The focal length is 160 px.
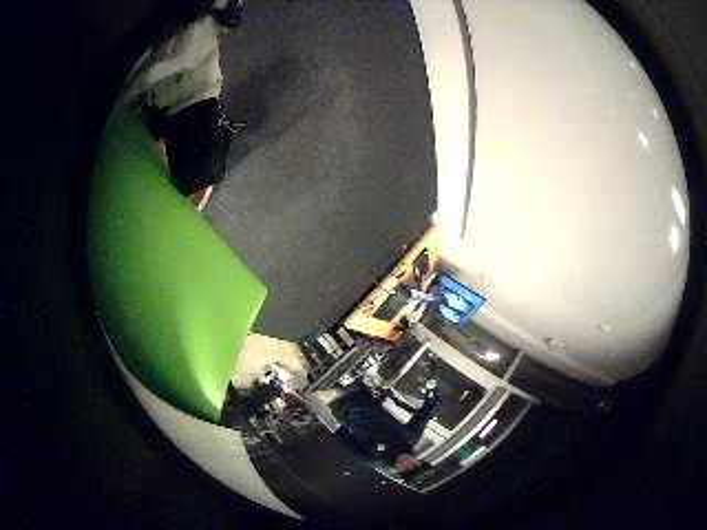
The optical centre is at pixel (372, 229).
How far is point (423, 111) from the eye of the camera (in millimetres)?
472

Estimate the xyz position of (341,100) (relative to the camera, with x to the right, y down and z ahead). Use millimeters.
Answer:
(-96, -258, 295)

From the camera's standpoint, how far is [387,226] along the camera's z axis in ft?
1.880

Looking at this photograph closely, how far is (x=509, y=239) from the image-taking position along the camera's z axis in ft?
2.136

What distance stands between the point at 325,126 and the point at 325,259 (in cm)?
32.3

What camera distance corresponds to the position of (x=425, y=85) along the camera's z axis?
0.430 metres

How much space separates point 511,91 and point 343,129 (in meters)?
0.471

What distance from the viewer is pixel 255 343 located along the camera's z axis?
3.839ft

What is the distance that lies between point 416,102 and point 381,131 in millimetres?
172

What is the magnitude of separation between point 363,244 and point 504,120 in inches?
22.93

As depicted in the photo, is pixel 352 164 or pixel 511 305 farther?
pixel 511 305

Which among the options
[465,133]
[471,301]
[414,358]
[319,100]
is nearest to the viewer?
[319,100]

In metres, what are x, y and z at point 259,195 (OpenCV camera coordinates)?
(-0.235, -0.051, 0.259)

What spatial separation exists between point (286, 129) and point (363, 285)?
545 mm

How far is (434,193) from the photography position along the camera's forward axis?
727 millimetres

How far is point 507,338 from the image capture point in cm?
124.9

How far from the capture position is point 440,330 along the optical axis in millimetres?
1946

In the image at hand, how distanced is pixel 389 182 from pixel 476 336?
2332mm

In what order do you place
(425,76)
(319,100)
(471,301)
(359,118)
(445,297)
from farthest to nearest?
(445,297)
(471,301)
(425,76)
(359,118)
(319,100)

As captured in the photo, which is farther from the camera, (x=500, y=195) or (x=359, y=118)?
(x=500, y=195)

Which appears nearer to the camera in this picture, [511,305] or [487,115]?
[487,115]

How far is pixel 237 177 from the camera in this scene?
219 mm

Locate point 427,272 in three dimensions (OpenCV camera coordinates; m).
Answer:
(0.287, 0.350, 1.142)
